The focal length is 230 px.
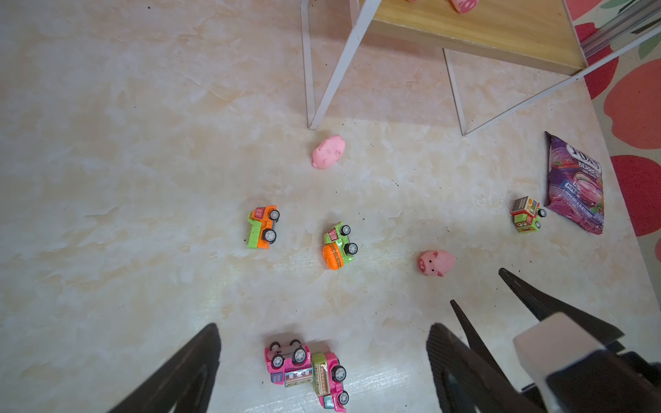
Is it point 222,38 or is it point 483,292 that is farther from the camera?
point 483,292

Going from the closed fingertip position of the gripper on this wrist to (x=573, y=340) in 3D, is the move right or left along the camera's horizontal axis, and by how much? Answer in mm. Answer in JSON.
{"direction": "right", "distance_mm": 119}

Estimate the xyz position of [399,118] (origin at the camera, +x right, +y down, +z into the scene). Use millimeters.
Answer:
(122, -129, 382)

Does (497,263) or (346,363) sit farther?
(497,263)

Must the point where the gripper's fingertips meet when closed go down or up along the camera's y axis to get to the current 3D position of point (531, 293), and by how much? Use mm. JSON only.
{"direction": "down", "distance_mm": 20}

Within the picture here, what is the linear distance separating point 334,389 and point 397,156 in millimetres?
297

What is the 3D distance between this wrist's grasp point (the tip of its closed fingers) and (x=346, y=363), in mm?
224

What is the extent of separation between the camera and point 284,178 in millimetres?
303

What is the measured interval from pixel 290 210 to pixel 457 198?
0.276m

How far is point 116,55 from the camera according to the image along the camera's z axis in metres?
0.276

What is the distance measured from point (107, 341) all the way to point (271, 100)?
30.6 centimetres

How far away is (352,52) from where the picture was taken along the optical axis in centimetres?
21.1

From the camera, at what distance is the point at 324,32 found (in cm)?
37.6

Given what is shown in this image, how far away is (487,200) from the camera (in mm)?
399

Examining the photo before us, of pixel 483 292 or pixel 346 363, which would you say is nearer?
pixel 346 363

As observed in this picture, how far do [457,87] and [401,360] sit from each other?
0.447 meters

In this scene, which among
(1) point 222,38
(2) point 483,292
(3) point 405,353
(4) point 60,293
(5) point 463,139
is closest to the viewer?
(4) point 60,293

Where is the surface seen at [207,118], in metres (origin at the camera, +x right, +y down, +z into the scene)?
(-0.149, -0.098, 0.291)

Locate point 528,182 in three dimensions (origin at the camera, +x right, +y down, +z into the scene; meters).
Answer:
(0.387, -0.034, 0.440)

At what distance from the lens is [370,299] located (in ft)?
0.987

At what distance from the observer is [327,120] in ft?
1.120

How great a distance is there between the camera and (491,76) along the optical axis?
0.478 meters

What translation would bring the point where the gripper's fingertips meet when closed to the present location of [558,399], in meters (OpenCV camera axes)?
(0.103, 0.030, 0.008)

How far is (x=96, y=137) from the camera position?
0.251 m

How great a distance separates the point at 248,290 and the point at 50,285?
17.6 centimetres

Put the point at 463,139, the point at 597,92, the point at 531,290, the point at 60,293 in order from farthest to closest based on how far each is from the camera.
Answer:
the point at 597,92 → the point at 463,139 → the point at 60,293 → the point at 531,290

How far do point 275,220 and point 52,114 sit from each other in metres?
0.256
